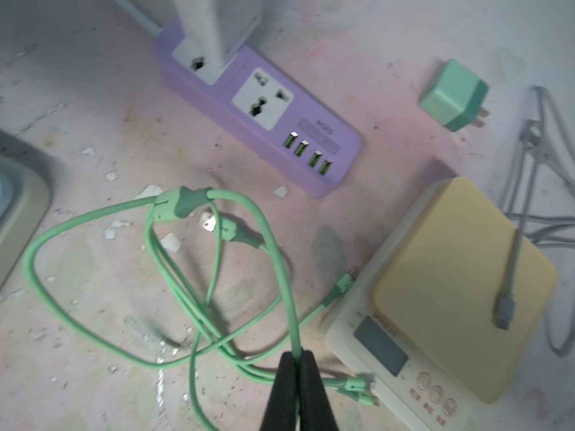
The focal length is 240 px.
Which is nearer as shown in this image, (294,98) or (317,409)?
(317,409)

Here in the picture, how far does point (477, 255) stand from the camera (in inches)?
7.71

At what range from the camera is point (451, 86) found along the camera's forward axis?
22.3cm

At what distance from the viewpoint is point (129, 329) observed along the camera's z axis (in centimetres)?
17.5

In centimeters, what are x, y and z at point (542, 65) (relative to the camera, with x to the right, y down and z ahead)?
(30.1, -16.5, 28.5)

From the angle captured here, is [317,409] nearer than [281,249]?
Yes

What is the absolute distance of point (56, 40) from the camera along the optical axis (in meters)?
0.19

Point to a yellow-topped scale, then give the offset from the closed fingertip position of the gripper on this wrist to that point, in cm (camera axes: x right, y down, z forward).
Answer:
[458, 280], offset (13.4, -0.5, 9.6)

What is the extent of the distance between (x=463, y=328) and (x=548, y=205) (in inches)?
7.43

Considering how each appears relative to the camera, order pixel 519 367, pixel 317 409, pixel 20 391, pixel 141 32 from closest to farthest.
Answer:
pixel 317 409, pixel 20 391, pixel 141 32, pixel 519 367

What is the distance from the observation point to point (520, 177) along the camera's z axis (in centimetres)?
25.7

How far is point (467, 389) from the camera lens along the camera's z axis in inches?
7.16

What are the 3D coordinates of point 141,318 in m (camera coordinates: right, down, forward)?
(-0.107, 0.070, 0.177)

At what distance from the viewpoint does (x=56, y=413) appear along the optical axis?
16.1 cm

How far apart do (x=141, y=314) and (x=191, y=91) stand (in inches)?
6.18

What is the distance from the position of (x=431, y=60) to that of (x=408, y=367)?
27.9cm

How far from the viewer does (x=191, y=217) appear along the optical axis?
19.3 cm

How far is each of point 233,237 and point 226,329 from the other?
0.07 meters
